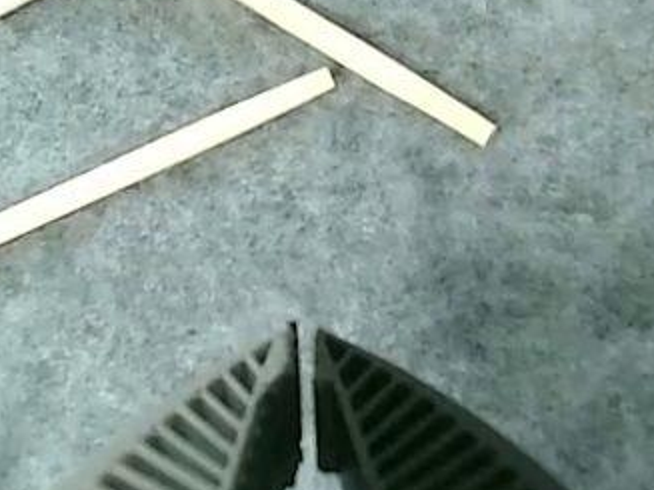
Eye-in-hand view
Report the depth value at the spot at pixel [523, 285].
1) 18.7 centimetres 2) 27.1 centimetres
1) 18.7 centimetres
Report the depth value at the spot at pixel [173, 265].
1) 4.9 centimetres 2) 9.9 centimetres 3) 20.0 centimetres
3) 20.0 centimetres
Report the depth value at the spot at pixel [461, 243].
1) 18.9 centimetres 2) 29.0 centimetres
1) 18.9 centimetres
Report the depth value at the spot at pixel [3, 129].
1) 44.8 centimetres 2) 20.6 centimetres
2) 20.6 centimetres
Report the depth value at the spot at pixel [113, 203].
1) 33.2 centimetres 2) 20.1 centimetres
2) 20.1 centimetres
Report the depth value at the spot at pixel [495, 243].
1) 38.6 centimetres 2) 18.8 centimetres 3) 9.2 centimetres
2) 18.8 centimetres
